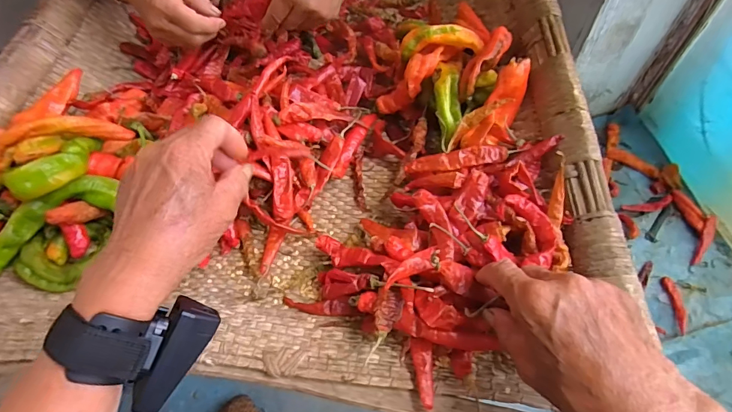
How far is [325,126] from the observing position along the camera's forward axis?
44.2cm

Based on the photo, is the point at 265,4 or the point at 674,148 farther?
the point at 674,148

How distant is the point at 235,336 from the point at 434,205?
19.4 centimetres

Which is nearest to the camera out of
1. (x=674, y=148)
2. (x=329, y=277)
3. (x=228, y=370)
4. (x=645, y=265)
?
(x=228, y=370)

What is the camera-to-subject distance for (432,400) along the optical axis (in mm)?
299

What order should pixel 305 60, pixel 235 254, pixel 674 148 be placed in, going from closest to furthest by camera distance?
pixel 235 254
pixel 305 60
pixel 674 148

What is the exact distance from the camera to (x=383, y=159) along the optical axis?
46.1 cm

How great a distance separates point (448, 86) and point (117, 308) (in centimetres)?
34.0

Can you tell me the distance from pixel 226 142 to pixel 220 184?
0.124ft

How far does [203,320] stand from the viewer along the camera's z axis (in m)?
0.27

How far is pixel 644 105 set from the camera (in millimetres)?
955

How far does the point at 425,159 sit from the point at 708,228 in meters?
0.79

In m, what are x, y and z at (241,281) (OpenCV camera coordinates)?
(-0.116, 0.070, 0.384)

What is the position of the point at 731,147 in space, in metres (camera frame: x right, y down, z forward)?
(0.691, -0.111, 0.783)

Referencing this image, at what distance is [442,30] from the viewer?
43.0 cm

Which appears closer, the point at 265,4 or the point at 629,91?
the point at 265,4

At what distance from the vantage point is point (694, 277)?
79.6 cm

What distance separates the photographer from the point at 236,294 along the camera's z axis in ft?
1.22

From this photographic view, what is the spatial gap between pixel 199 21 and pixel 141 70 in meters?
0.14

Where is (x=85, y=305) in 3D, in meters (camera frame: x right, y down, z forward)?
(-0.151, 0.054, 0.222)

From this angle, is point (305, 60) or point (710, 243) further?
point (710, 243)

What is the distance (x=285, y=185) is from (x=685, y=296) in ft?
2.60

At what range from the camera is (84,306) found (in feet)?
0.73
